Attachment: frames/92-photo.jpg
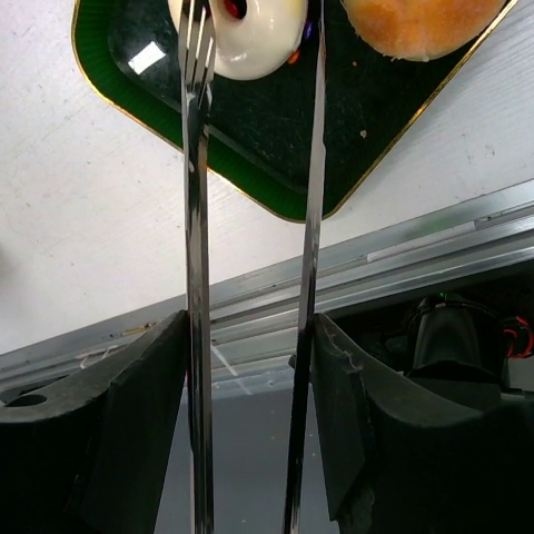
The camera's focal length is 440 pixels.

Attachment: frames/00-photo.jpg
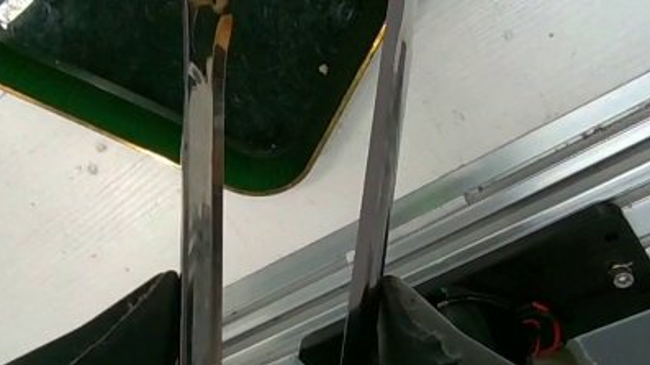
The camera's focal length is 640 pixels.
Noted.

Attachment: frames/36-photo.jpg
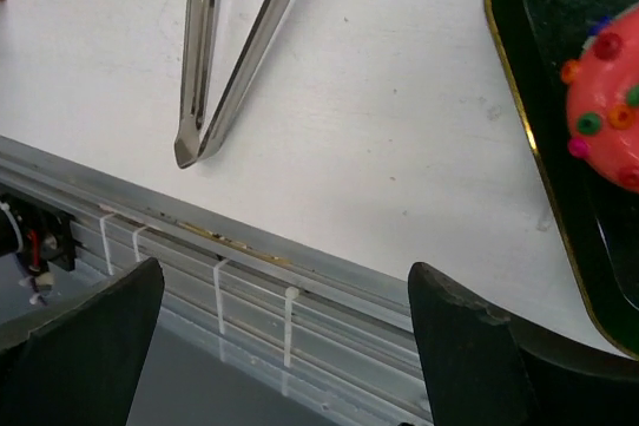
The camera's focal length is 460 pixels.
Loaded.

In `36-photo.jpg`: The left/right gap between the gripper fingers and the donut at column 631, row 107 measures 11.1 centimeters to the right.
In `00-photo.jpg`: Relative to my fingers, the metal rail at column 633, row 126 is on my right.
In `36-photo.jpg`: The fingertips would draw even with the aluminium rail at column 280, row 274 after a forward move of 9.5 centimeters.
